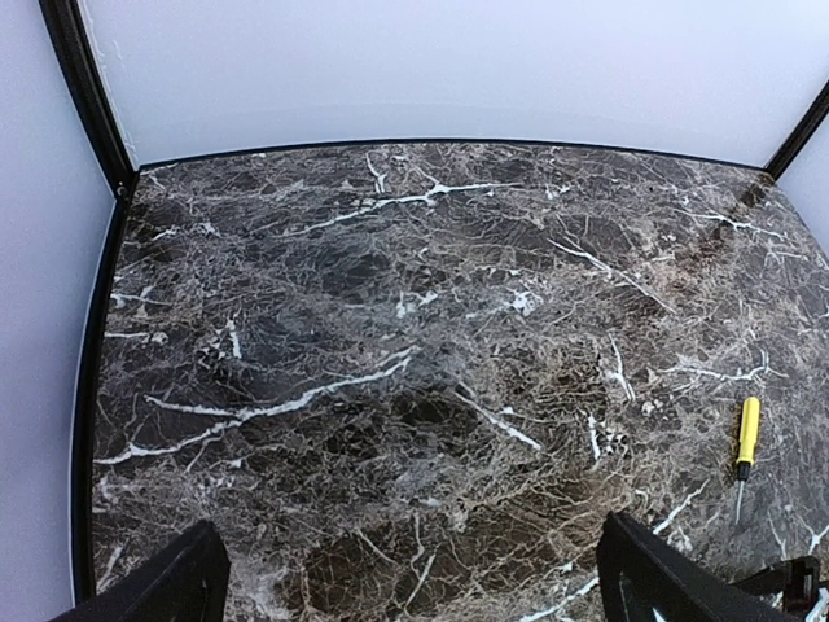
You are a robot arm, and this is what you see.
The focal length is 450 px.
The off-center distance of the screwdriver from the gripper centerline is 14 inches right.
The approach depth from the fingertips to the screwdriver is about 9 inches.
